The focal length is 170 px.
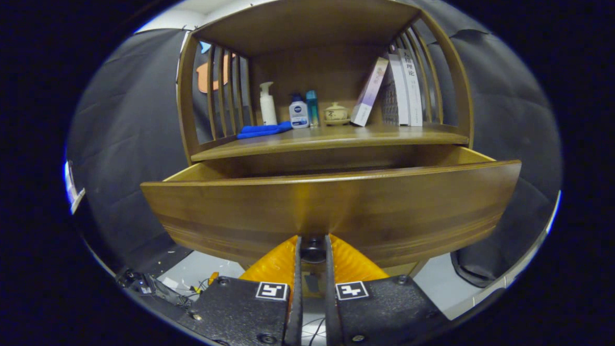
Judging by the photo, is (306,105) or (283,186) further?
(306,105)

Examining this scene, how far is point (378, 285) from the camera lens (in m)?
0.059

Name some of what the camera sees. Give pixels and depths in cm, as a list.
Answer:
- white pump bottle (267, 104): 48.2 cm
- lidded pot (336, 113): 46.0 cm
- drawer knob (313, 249): 12.1 cm
- small white bottle (299, 113): 51.6 cm
- countertop (340, 136): 24.6 cm
- blue cloth (264, 131): 45.1 cm

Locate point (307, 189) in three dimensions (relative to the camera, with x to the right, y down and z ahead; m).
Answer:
(0.000, 0.015, 0.129)

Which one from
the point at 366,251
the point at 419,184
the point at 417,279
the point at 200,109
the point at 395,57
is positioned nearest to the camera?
the point at 419,184

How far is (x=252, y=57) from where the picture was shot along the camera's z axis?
460 millimetres

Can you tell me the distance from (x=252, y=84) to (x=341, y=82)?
1.077 ft

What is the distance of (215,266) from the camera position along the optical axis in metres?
0.679

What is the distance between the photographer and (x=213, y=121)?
0.353 m

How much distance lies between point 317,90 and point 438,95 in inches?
15.42

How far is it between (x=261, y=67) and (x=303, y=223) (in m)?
0.635

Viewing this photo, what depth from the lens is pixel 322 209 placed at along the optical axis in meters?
0.135

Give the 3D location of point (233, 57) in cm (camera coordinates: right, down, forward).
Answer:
(-26.4, -45.8, 39.5)

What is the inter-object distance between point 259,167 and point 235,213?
25.0 centimetres

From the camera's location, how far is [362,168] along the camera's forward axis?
0.351 meters

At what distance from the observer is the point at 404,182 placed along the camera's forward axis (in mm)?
116

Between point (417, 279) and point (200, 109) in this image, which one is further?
point (200, 109)

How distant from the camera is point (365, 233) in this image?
0.458ft
